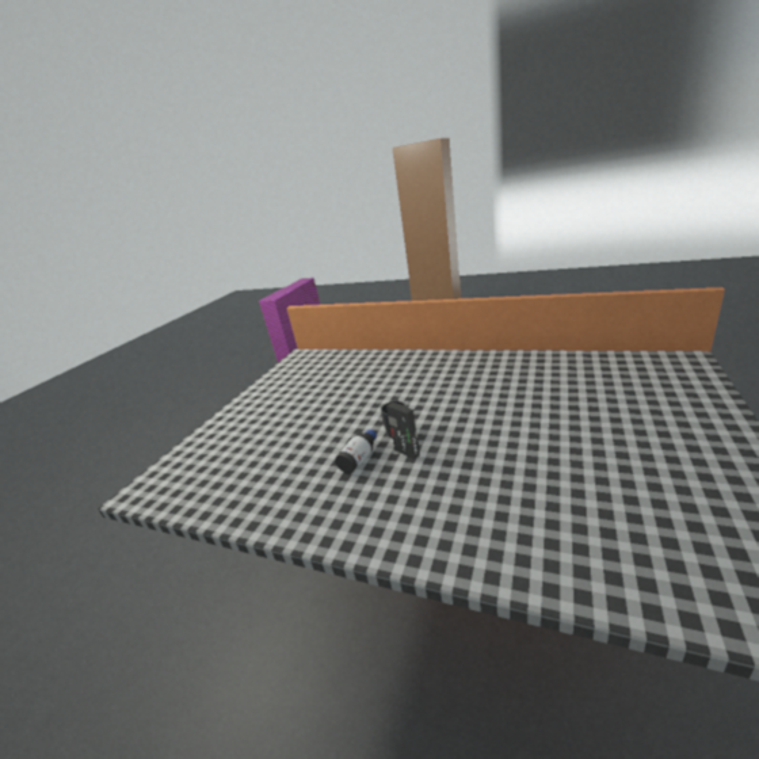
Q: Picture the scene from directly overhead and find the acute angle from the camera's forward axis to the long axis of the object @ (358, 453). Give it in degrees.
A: approx. 35°
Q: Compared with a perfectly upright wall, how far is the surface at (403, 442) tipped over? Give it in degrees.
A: approx. 0°
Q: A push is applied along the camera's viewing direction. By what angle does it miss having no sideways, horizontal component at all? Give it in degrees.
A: approx. 63°
